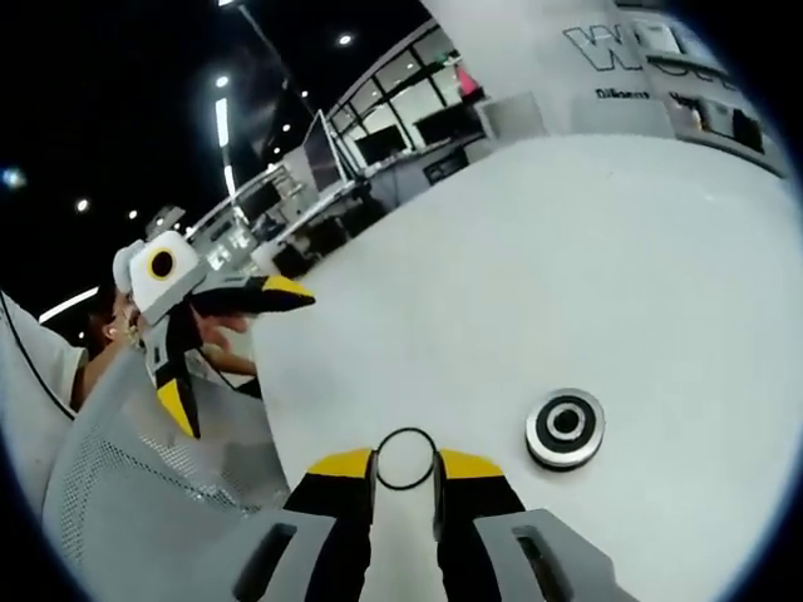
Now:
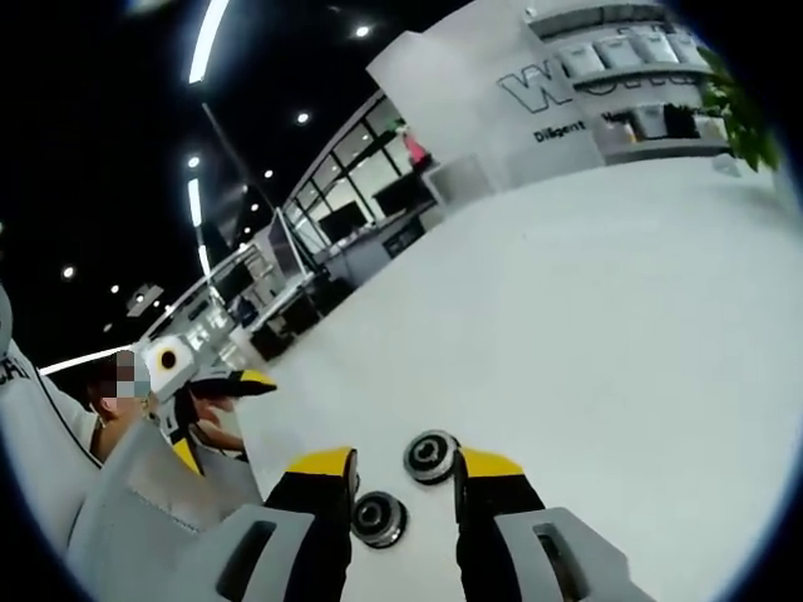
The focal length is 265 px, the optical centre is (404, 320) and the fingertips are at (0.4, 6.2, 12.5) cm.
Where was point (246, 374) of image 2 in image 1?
[271, 281]
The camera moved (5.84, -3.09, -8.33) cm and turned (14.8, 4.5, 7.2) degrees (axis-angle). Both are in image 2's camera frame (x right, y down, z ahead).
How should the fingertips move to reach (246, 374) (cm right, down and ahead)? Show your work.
Same point in image 1: (271, 281)
Lens distortion: too large to triangulate
Estimated depth ≈ 27.2 cm
Right of the camera ≈ -18.9 cm
Down from the camera ≈ 6.4 cm
Offset = (right, down, depth) - fingertips = (-18.9, 6.4, 27.2) - (0.4, 6.2, 12.5) = (-19.3, 0.2, 14.7) cm
Would closing now pinch that exact spot? no
